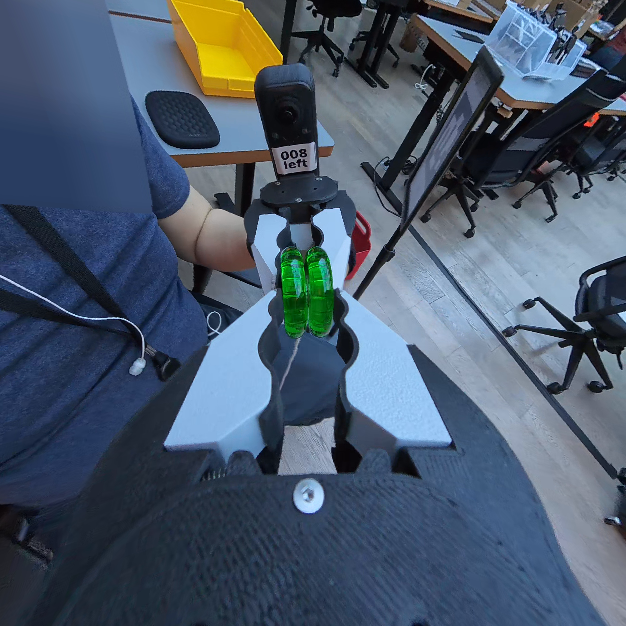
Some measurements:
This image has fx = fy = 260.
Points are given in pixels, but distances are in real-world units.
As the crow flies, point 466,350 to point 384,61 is 4.0 metres.
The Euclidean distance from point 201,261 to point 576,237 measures 3.6 metres.
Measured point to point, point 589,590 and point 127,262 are 2.0 metres apart.
